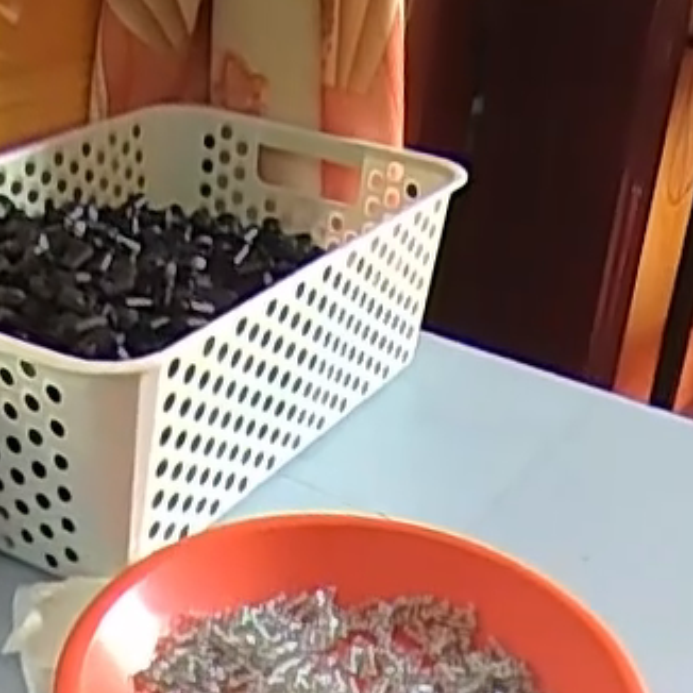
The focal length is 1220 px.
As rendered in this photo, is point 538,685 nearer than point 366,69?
Yes

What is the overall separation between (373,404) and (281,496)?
0.08 m

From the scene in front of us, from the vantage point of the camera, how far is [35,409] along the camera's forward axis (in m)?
0.45

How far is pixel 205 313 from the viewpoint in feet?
1.75

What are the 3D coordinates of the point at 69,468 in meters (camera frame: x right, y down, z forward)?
(-0.104, 0.046, 0.452)

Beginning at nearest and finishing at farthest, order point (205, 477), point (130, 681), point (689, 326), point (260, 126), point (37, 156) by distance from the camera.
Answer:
point (130, 681)
point (205, 477)
point (37, 156)
point (260, 126)
point (689, 326)

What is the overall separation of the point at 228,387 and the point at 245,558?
0.224ft

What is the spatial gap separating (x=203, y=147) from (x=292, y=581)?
1.035 feet

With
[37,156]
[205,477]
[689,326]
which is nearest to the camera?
[205,477]

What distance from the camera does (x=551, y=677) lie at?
1.458ft

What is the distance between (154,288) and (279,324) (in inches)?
2.54

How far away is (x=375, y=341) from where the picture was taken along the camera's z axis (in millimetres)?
617

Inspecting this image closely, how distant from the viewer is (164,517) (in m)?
0.48

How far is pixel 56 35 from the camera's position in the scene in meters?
0.64

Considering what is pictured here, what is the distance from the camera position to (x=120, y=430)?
1.423ft

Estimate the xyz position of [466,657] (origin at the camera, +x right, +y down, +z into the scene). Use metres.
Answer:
(0.045, 0.116, 0.458)

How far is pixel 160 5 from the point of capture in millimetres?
655

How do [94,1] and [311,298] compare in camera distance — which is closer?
[311,298]

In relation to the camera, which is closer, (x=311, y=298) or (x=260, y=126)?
(x=311, y=298)

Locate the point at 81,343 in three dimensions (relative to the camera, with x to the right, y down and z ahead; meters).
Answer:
(-0.107, -0.001, 0.487)

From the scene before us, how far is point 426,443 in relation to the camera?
620mm

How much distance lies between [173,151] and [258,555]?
0.31 meters
